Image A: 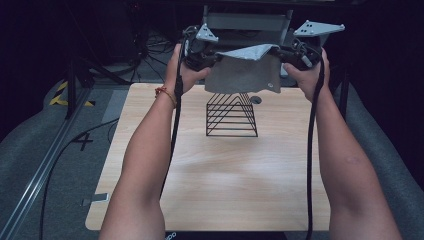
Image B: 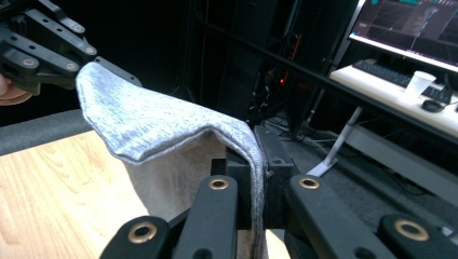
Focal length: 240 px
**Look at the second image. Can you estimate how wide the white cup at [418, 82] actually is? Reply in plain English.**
0.079 m, roughly.

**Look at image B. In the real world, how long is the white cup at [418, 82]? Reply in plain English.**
I'd say 0.120 m.

